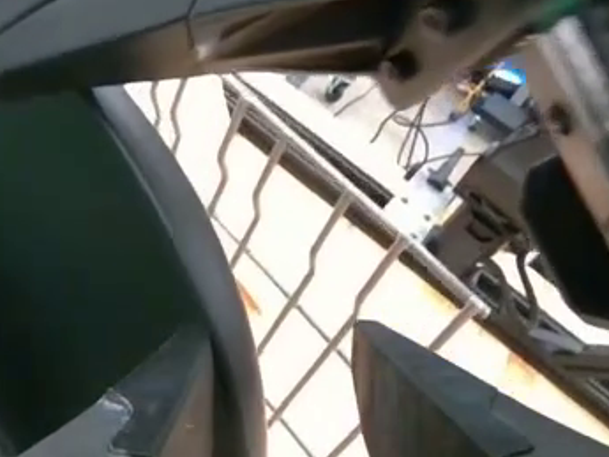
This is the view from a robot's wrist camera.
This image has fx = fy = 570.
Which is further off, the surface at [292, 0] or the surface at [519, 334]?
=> surface at [519, 334]
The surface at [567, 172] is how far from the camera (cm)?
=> 10.9
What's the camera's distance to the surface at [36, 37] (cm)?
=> 9.0
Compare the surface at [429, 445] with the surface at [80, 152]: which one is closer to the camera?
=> surface at [429, 445]
